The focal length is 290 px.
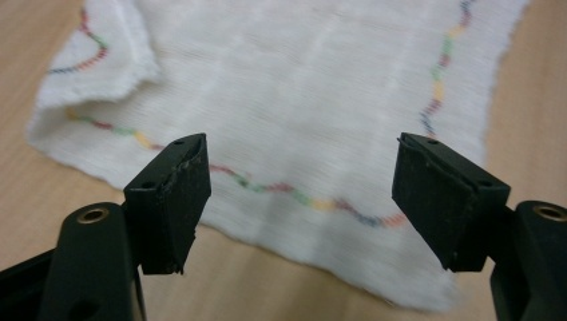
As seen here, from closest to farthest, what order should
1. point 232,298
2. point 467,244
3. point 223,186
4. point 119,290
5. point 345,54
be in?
point 119,290 < point 467,244 < point 232,298 < point 223,186 < point 345,54

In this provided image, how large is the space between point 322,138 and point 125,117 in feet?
0.361

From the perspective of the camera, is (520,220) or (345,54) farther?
(345,54)

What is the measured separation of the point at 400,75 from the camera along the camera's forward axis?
0.167m

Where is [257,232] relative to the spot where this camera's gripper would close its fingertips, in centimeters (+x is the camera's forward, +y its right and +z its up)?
(1.9, -2.2, -2.6)

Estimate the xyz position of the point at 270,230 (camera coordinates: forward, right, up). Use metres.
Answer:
(0.132, -0.005, -0.032)

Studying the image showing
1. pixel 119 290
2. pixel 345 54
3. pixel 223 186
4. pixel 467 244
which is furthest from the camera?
pixel 345 54

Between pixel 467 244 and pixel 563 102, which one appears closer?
pixel 467 244

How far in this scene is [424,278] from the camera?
0.122 meters

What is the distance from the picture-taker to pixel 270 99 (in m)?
0.163

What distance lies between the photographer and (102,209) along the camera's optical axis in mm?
71

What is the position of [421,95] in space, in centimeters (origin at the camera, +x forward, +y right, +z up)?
(16.1, 7.8, 3.6)

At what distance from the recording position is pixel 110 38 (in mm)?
187

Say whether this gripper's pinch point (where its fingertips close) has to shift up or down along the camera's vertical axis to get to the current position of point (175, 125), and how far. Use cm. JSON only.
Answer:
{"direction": "up", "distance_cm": 2.6}

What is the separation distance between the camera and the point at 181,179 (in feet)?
0.263

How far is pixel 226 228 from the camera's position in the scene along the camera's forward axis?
0.436ft

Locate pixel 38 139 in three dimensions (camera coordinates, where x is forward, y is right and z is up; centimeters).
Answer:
(15.5, -13.2, 1.1)

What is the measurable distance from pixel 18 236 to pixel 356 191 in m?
0.160

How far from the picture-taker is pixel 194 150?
0.308ft

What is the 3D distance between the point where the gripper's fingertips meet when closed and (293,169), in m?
0.032

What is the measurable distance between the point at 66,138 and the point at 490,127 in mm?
227

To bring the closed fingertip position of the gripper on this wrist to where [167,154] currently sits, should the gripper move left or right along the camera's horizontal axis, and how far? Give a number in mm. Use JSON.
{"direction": "left", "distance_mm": 46}

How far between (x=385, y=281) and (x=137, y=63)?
0.181m

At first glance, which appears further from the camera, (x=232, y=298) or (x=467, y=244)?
(x=232, y=298)

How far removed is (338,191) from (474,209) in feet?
0.233

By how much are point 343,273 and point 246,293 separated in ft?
0.137

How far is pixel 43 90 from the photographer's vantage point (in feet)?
0.557
